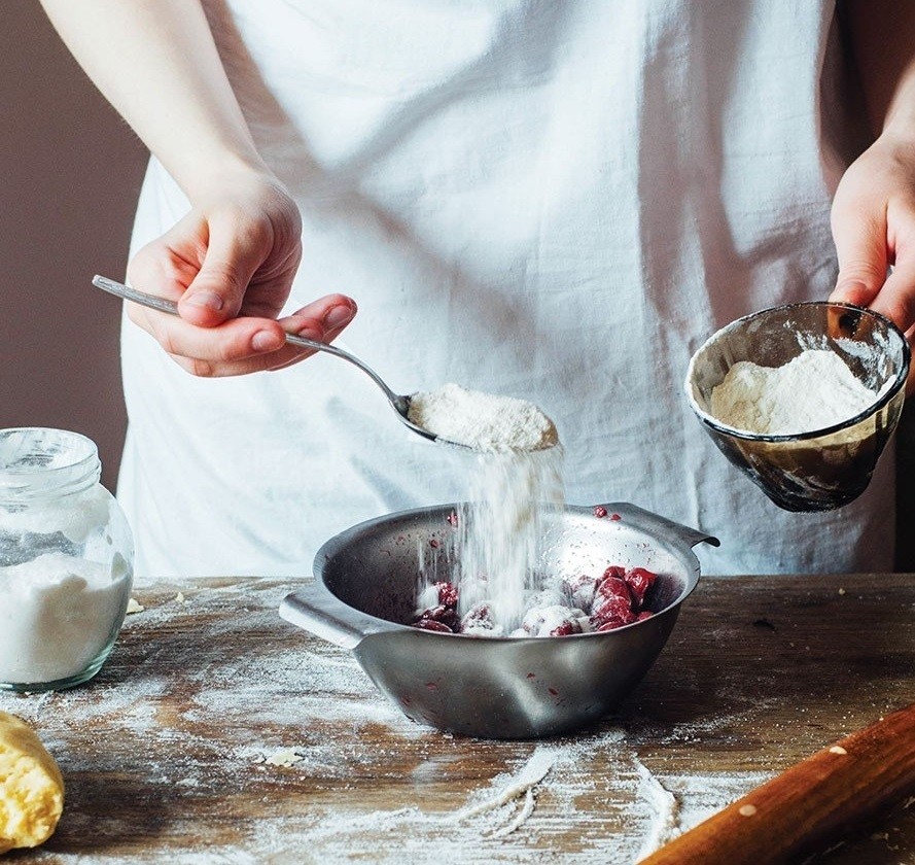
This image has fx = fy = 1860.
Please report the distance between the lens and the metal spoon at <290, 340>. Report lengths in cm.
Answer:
76.5
